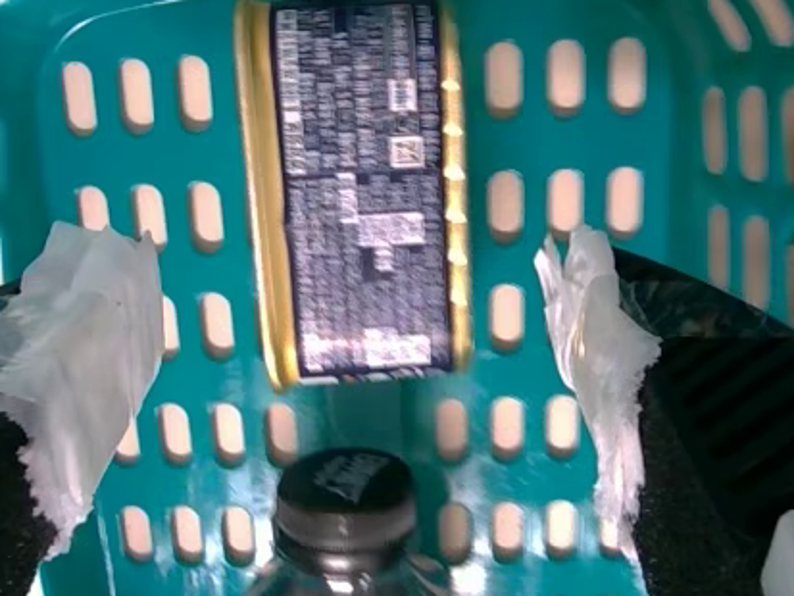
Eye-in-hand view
Laying a cloth over one half of the frame, left or right, which half leaves the part of the slotted teal basket at 735,18 covered?
Right
If a grasp were aimed at the exact centre of this view, on which side of the gripper would the slotted teal basket at 735,18 be, left or right?
Right
